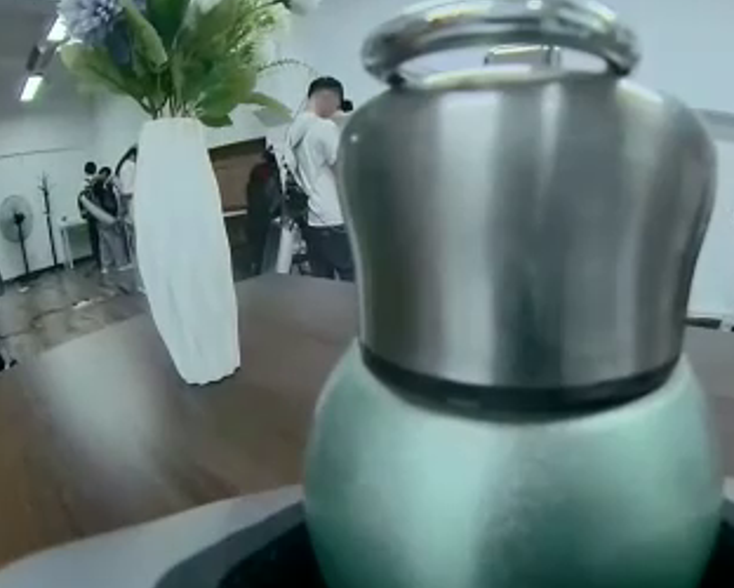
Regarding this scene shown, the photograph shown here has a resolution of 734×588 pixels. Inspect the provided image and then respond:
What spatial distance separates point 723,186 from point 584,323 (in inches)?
101.92

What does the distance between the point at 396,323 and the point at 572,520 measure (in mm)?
44

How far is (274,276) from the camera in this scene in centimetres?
70.5

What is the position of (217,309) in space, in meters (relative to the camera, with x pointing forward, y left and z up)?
(0.313, 0.126, -0.012)

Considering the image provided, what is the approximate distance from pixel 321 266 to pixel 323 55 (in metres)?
1.95

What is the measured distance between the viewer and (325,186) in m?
2.00

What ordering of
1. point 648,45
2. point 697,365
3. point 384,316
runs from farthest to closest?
point 648,45, point 697,365, point 384,316

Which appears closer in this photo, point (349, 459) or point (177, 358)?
point (349, 459)

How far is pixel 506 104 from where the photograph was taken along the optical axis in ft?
0.15

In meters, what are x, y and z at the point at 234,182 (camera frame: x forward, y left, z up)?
(3.922, 1.463, 1.174)

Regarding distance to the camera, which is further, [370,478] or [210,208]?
[210,208]

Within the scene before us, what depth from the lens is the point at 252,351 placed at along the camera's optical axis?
14.83 inches

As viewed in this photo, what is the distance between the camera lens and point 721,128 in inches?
52.07

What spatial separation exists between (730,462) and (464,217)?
23.5cm

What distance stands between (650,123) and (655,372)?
0.04m

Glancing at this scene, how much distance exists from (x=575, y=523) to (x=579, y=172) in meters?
0.06

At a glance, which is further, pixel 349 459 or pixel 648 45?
pixel 648 45

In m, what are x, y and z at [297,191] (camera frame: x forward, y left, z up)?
(2.051, 0.401, 0.565)

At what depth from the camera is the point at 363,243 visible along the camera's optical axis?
0.07 m

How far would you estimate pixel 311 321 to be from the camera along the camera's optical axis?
0.45m

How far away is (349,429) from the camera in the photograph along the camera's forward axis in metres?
0.07

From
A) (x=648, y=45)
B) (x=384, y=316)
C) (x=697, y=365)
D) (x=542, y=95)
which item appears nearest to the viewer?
(x=542, y=95)

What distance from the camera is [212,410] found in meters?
0.28
